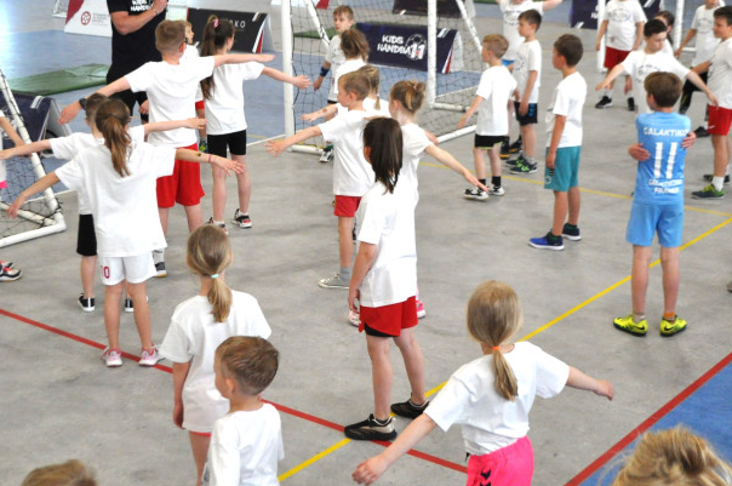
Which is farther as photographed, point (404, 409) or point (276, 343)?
point (276, 343)

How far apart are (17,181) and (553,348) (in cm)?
629

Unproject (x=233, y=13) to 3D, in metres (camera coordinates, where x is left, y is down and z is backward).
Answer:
(1.99, -3.43, -15.72)

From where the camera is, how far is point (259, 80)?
16593 mm

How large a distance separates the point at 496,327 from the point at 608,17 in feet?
32.3

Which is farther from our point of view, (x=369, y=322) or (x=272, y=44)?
(x=272, y=44)

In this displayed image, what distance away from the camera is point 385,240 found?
522cm

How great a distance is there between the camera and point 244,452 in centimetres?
363

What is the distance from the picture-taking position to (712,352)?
668cm

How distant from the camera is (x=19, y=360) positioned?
670 centimetres

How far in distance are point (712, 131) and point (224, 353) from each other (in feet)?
24.4

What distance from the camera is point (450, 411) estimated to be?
3736 mm

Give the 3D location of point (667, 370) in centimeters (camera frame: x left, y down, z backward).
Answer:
(-184, 78, -643)

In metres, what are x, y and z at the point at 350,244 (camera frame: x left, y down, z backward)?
(0.11, 0.01, -7.70)

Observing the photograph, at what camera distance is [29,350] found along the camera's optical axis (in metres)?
6.84

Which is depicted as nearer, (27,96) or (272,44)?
(27,96)

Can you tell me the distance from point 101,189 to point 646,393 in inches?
134

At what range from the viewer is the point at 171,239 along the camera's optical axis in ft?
29.7

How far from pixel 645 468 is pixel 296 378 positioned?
170 inches

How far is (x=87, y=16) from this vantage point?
758 inches

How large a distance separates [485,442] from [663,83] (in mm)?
3441

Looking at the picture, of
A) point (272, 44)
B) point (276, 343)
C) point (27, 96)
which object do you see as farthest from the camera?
point (272, 44)

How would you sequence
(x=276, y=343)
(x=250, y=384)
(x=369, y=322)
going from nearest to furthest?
(x=250, y=384)
(x=369, y=322)
(x=276, y=343)
